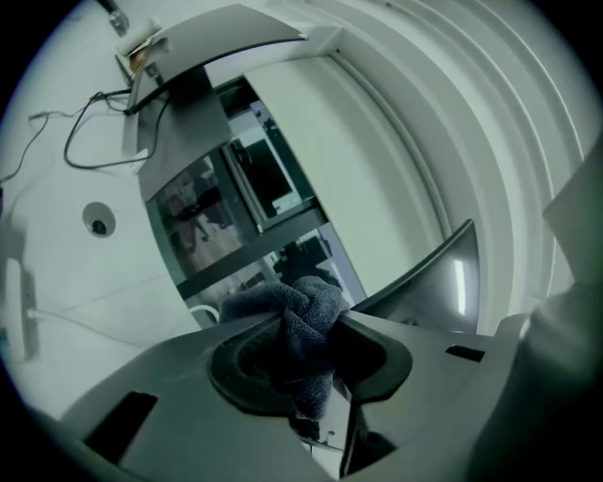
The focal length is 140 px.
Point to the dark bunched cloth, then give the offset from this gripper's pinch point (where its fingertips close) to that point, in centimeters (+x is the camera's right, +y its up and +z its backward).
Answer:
(299,316), offset (-1.1, 0.8, 3.1)

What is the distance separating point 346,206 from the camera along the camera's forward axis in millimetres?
538

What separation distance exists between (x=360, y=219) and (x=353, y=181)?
0.161 meters

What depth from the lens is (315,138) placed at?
0.521 m

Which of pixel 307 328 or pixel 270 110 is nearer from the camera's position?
pixel 307 328

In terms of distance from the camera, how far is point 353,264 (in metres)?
0.545

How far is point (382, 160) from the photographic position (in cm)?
54.9

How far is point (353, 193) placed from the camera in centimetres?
53.9

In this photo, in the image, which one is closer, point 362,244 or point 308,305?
point 308,305

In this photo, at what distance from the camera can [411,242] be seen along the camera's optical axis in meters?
0.570

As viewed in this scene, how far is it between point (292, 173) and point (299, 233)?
249 millimetres

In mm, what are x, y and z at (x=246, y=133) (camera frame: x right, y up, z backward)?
(-268, 498, -538)

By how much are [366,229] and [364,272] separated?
0.581ft

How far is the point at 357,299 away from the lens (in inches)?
22.17

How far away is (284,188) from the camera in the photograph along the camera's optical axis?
55.1 cm

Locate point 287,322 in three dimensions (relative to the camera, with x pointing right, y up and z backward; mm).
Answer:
(-10, -50, -79)

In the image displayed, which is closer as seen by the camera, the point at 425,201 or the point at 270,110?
the point at 270,110

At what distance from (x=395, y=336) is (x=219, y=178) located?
0.707 m
